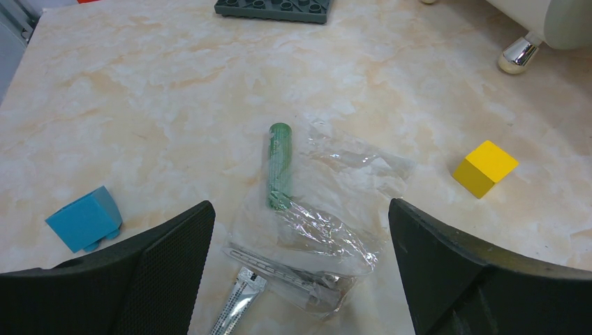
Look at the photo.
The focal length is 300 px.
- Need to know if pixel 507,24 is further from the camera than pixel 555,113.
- Yes.
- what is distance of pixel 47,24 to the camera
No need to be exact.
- Around 365 mm.
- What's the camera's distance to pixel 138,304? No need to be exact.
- Around 79 mm.
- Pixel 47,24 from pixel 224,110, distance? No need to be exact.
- Around 286 mm.
